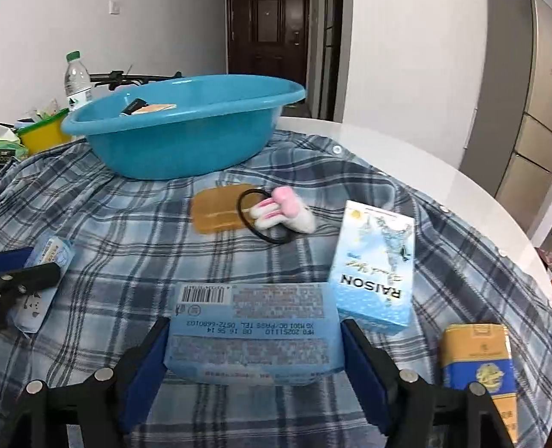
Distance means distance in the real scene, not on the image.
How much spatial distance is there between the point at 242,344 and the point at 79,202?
11.01 inches

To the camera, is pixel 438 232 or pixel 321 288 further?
pixel 438 232

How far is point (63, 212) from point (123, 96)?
266 millimetres

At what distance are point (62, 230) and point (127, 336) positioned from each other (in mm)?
159

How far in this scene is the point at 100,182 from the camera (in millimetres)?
288

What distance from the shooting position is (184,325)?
0.098 m

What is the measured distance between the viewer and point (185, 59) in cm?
199.6

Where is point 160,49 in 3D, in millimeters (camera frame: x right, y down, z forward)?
(-799, -1321, 1490)

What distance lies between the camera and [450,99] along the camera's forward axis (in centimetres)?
129.8

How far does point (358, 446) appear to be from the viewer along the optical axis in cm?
9.3

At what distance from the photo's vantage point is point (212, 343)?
0.094m

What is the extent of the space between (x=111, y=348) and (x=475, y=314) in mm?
261

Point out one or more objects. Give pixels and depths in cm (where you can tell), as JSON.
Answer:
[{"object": "yellow-and-blue box", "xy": [477, 360]}, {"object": "bunny hair tie", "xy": [285, 212]}, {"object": "RAISON box", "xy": [376, 274], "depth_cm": 15.4}, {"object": "blue basin", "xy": [187, 146], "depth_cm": 25.2}, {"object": "plaid cloth", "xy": [168, 256], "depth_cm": 19.6}]

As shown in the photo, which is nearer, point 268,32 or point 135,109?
point 135,109

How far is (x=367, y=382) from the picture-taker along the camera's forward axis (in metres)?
0.074

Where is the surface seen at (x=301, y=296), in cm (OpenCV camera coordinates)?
(1.1, 3.1, 11.1)

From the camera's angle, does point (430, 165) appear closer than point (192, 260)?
No

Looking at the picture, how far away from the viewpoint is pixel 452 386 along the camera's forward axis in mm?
103
